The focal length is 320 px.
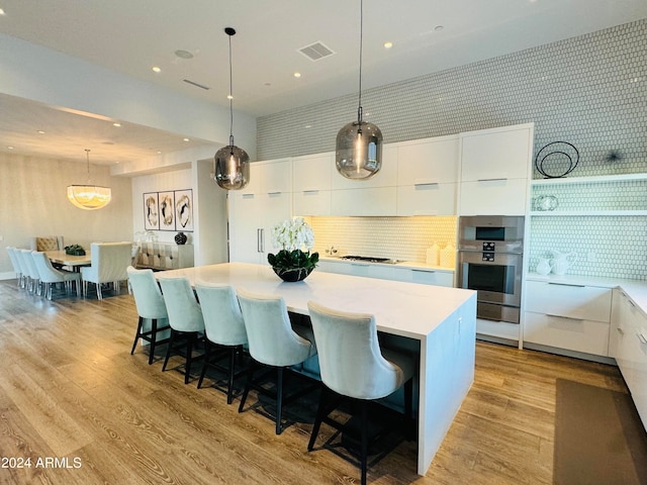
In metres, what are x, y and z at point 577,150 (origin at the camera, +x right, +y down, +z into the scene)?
(2.82, -1.03, 3.56)

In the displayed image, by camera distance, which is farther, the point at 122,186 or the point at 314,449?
the point at 122,186

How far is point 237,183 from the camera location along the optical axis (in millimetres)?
3496

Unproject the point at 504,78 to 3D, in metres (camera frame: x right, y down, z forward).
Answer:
(2.22, -2.01, 3.92)

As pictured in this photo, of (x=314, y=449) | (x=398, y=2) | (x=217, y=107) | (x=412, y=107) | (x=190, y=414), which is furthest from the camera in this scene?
(x=217, y=107)

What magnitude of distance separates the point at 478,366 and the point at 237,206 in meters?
4.83

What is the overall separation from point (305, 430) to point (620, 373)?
3062mm

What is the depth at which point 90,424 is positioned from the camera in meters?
2.31

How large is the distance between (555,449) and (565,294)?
5.86ft

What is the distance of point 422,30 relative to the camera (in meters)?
3.44

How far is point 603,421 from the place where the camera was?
2.34 metres

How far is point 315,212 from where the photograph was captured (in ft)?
17.0

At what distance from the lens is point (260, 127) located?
652 cm

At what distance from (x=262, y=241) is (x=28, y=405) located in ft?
12.3

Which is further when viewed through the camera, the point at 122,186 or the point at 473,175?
the point at 122,186

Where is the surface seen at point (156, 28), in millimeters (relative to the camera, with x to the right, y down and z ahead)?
(-1774, -2267, 3396)

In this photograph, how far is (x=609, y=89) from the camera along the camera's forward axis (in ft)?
11.1

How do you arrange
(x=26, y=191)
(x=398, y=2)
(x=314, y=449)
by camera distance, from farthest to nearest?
(x=26, y=191) → (x=398, y=2) → (x=314, y=449)

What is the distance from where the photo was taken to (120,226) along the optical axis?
10031 millimetres

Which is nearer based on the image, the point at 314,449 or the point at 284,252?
the point at 314,449

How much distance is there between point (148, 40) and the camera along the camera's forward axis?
12.0 feet

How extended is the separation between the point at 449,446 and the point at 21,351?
14.6ft

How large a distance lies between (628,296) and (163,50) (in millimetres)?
5358
